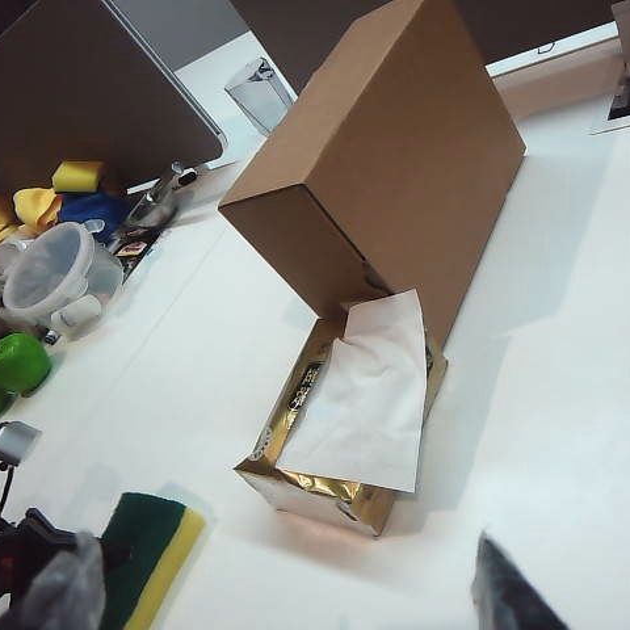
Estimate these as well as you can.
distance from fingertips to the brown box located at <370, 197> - 12.3 inches
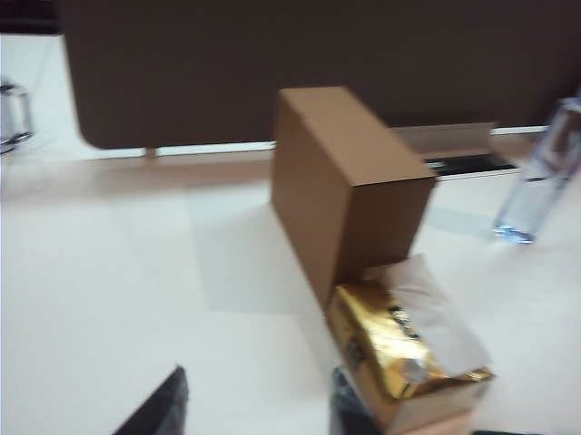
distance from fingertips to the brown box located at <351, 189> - 10.9 inches
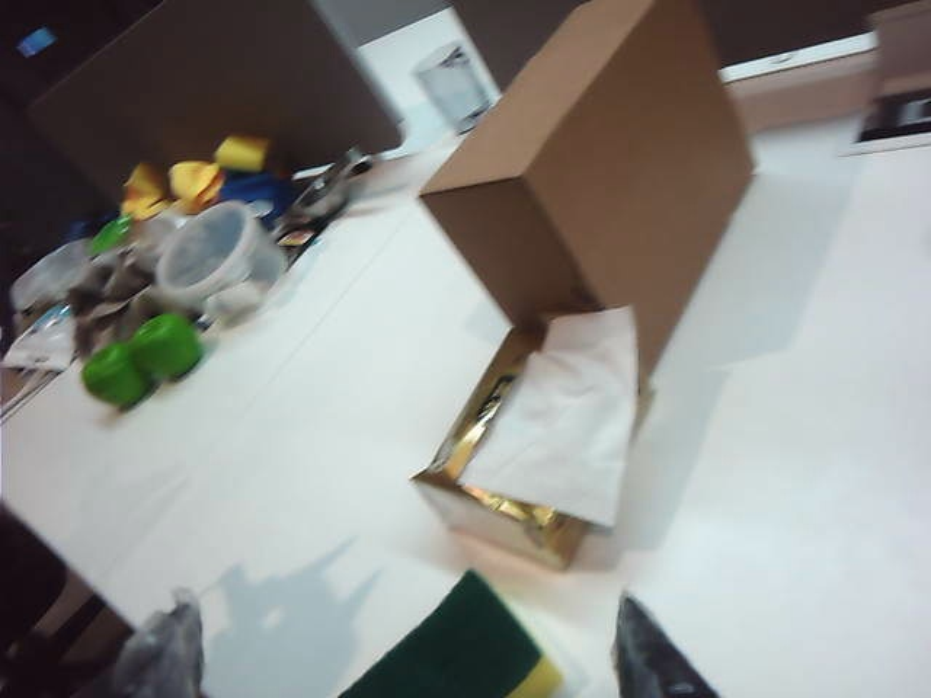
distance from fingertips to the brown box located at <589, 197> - 12.8 inches
